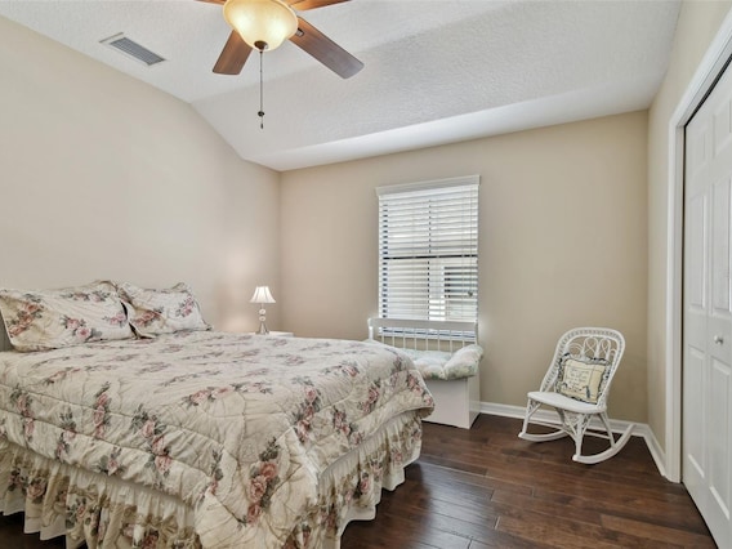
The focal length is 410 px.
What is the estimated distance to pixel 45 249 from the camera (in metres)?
2.73

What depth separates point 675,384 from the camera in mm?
2445

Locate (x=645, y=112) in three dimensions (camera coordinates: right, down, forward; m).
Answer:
(2.21, -1.28, 3.28)

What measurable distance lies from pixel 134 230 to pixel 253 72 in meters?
1.60

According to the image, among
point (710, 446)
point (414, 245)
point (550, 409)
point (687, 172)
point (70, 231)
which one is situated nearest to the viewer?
point (710, 446)

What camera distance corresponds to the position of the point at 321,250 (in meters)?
4.73

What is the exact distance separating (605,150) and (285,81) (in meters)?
2.70

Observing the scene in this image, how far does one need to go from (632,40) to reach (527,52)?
0.60m

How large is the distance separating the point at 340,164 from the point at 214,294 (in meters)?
1.98

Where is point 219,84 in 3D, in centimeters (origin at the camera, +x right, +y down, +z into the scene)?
(-124, -160, 342)

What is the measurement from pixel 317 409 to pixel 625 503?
1820 millimetres

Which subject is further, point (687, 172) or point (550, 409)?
point (550, 409)

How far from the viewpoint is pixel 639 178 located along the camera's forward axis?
3.29 meters

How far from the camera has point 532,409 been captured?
123 inches

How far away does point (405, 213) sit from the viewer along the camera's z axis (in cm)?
427

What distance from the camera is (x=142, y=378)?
5.93 feet

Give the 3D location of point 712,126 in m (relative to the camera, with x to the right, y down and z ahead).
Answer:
(1.68, -0.72, 2.01)

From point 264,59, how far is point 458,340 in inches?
116

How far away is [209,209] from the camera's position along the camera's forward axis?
13.1 ft

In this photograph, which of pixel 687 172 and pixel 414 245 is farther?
pixel 414 245

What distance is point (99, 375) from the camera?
1.84 metres

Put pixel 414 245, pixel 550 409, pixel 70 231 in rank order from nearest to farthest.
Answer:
pixel 70 231, pixel 550 409, pixel 414 245

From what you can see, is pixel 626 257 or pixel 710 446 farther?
pixel 626 257
